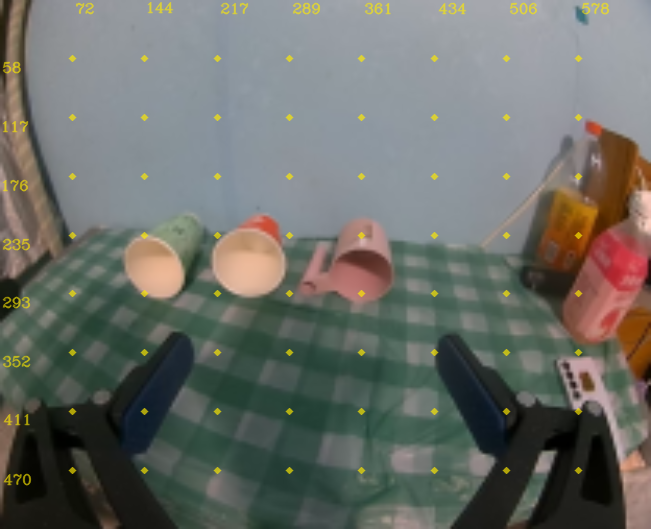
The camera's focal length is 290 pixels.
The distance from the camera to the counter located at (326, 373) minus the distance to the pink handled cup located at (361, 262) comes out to -12.7 centimetres.
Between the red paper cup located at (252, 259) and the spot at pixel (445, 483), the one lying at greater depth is the red paper cup located at (252, 259).
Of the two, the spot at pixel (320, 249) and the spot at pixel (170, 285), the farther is the spot at pixel (320, 249).
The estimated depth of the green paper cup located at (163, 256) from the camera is 35.1 centimetres.
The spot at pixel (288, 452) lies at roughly 18.9 centimetres from the camera.
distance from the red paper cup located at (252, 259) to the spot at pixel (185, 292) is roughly 9.9 centimetres
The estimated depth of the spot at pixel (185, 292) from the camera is 34.0 centimetres.
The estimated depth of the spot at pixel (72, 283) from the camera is 32.8 centimetres.
